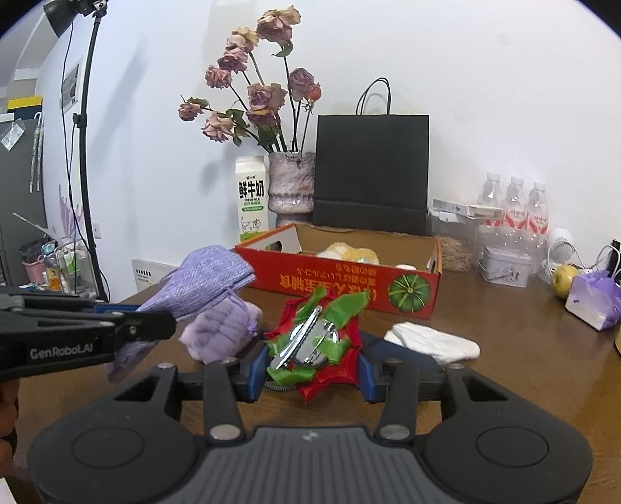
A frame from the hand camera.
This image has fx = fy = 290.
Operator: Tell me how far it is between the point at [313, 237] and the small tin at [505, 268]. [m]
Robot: about 0.430 m
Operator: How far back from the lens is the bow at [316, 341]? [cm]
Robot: about 13.3 cm
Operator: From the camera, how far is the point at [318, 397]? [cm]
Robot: about 25.0 cm
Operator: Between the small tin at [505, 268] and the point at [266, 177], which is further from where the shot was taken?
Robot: the point at [266, 177]
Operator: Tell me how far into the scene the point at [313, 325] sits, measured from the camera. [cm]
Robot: about 13.8 cm
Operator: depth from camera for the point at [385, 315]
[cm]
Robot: about 39.9 cm
